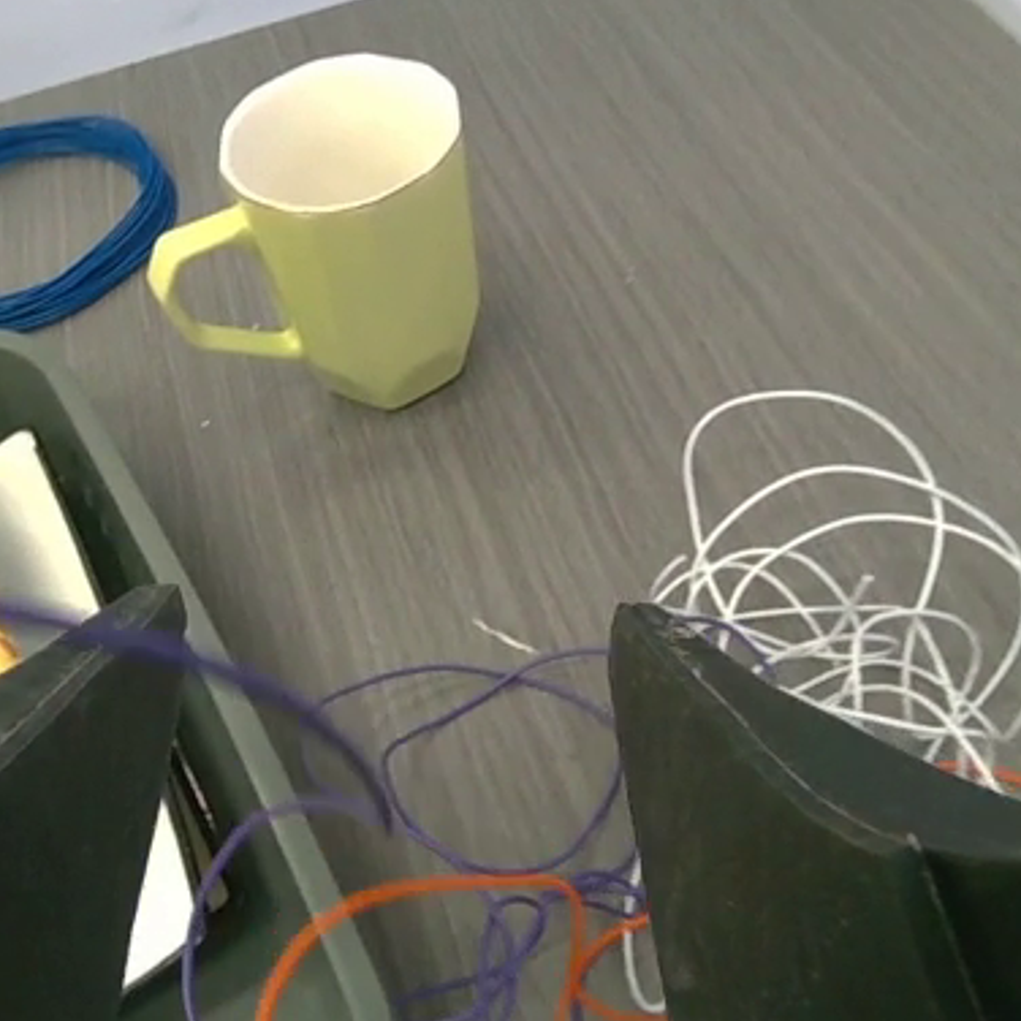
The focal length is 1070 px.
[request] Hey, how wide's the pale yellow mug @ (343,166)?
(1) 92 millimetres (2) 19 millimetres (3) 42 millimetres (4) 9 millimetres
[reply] 1
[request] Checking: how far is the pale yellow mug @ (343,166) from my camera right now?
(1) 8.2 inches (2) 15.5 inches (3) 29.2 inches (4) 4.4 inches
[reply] 2
